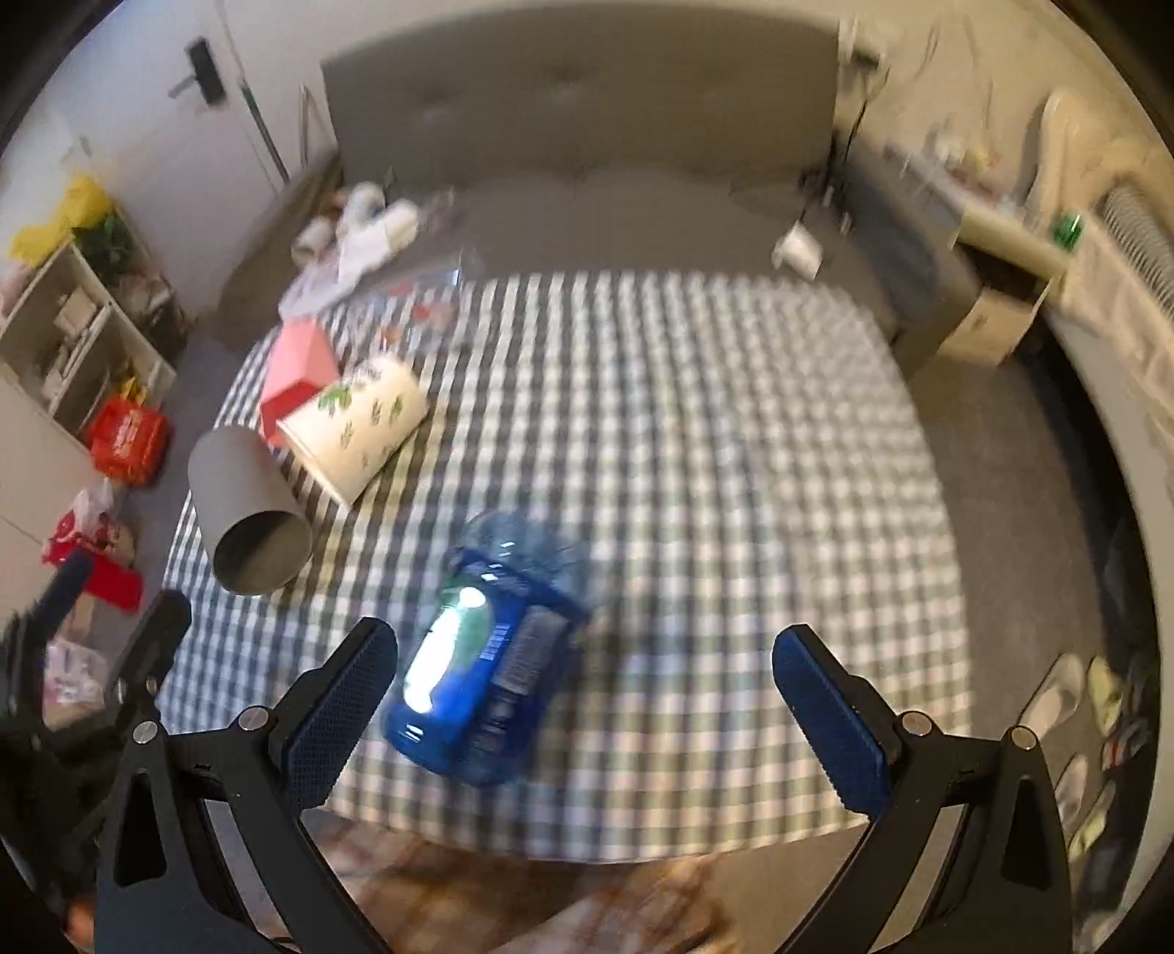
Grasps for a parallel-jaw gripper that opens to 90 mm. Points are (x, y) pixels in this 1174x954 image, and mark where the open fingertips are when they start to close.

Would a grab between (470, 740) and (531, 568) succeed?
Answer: No

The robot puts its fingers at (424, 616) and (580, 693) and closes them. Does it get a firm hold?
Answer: Yes

